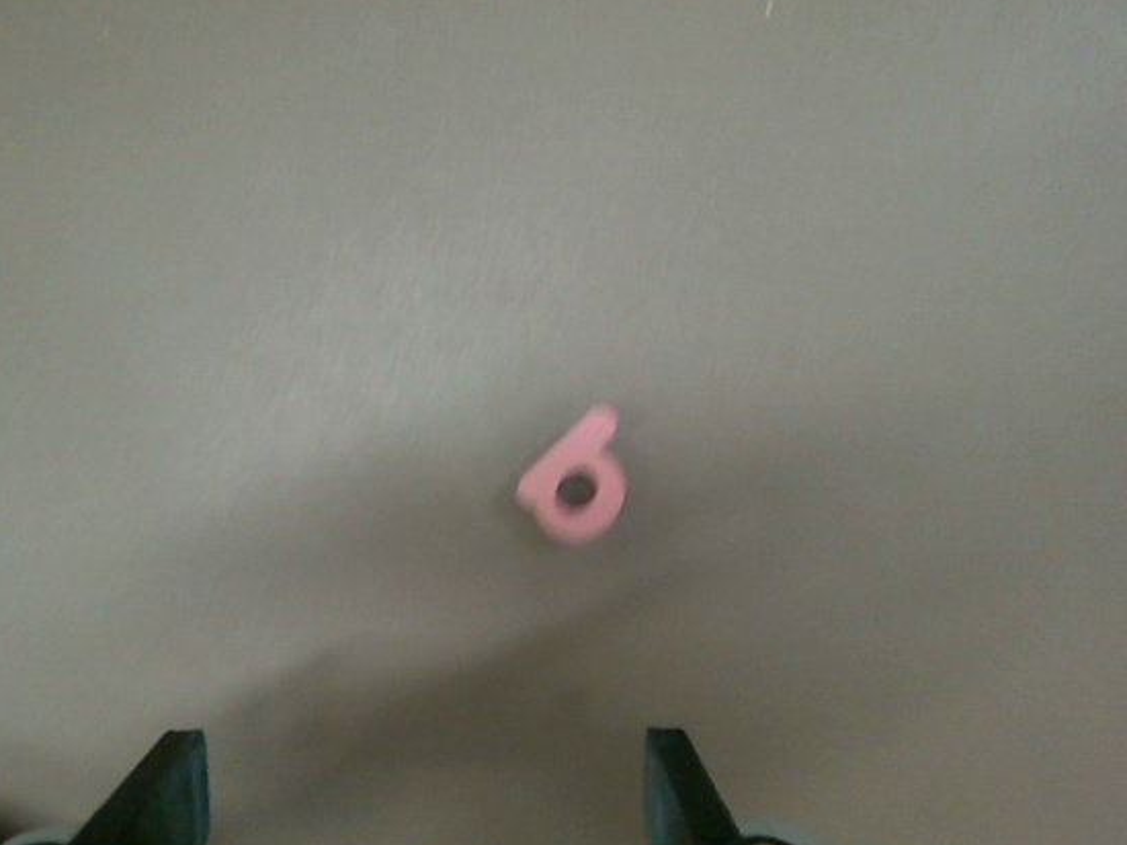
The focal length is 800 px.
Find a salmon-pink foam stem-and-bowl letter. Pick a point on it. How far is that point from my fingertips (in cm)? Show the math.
Where the fingertips would meet: at (427, 750), depth ≈ 16.4 cm
Salmon-pink foam stem-and-bowl letter: at (578, 456), depth ≈ 20.9 cm
Ahead = object depth − fingertip depth = 20.9 − 16.4 = 4.5 cm
Right of the fingertips ≈ 3.7 cm
Down from the fingertips ≈ -6.1 cm
Straight-line distance = √(ahead² + right² + down²) = √(4.5² + 3.7² + (-6.1)²) = 8.4 cm
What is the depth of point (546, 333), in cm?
21.4
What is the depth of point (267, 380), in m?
0.212
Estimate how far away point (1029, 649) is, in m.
0.220
